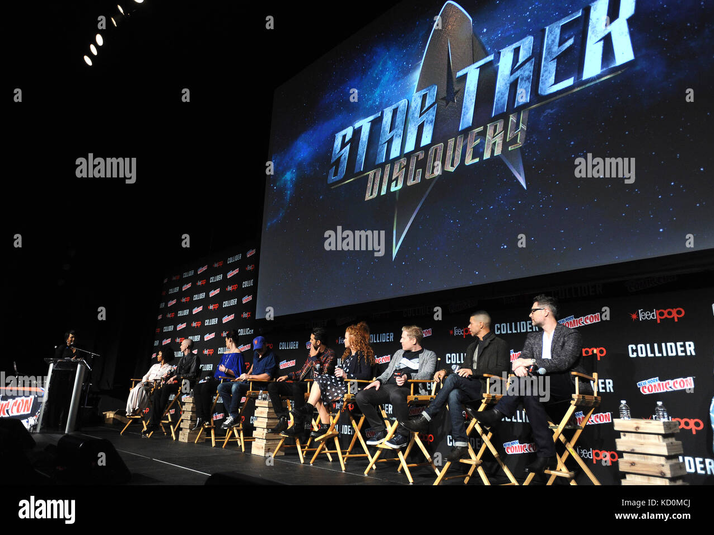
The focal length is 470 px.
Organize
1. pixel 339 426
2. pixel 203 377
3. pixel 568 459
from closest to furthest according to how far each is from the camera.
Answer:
pixel 568 459 < pixel 339 426 < pixel 203 377

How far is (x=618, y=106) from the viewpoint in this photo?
3331mm

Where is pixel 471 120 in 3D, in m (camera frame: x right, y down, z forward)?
(1.06, -1.36, 4.35)

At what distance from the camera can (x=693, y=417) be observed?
2.87 m

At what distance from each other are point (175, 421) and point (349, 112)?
614 centimetres

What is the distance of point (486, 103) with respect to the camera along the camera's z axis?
4253 millimetres

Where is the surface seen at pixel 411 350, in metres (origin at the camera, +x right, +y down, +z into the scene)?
(0.49, 0.75, 4.25)

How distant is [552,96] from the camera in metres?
3.73

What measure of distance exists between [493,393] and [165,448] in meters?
3.65

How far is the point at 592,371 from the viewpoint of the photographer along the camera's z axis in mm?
3359

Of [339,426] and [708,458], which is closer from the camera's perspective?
[708,458]

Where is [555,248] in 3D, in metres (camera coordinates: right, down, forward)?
(1.48, -0.14, 3.51)

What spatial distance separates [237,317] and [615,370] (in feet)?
20.0

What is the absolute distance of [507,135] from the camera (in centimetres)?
402

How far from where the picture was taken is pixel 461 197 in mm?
4314

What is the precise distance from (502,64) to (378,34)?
2123mm

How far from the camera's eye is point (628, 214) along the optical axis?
10.4 ft

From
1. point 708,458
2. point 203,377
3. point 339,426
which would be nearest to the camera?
point 708,458

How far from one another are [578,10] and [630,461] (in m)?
3.24

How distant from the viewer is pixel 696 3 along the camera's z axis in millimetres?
3065

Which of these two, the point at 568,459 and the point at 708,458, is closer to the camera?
the point at 708,458

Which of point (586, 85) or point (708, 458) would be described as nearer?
point (708, 458)

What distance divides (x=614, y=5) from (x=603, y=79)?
0.56 m
